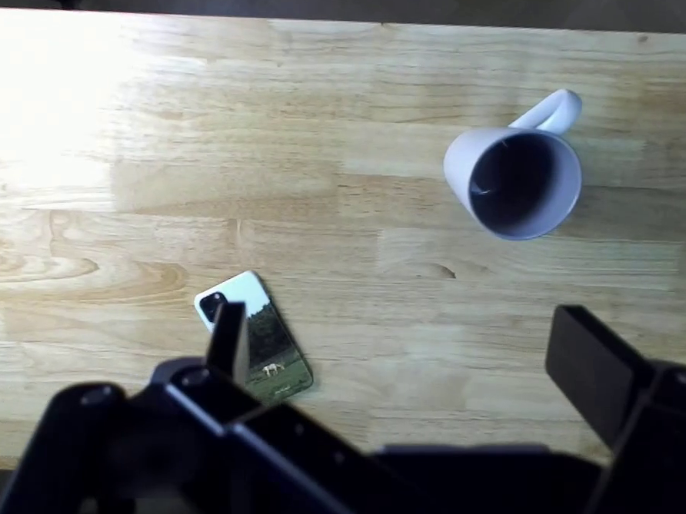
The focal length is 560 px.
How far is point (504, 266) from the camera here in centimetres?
58.7

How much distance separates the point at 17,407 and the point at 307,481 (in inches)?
26.48

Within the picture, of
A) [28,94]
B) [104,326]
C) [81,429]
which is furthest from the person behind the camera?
[104,326]

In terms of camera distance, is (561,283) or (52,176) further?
(561,283)

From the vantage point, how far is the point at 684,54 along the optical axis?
20.91 inches

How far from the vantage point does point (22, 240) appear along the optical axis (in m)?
0.56

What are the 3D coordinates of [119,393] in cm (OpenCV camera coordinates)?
(-4.4, 2.7, 10.7)

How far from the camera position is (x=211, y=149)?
0.54 meters

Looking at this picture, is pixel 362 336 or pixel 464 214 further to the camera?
pixel 362 336

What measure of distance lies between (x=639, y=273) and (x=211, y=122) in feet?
1.48

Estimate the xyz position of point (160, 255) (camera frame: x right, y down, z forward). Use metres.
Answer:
(-0.190, -0.002, 0.573)

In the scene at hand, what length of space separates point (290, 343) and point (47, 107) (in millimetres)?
339

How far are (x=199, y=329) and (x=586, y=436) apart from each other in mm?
443

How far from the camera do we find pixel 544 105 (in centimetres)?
47.3

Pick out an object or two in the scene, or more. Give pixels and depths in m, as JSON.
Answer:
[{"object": "wooden table", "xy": [301, 130], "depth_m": 0.540}, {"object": "smartphone", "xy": [280, 353], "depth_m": 0.599}]

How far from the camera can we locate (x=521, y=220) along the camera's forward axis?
47.6 centimetres

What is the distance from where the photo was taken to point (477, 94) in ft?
1.76

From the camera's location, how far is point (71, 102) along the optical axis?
0.53m
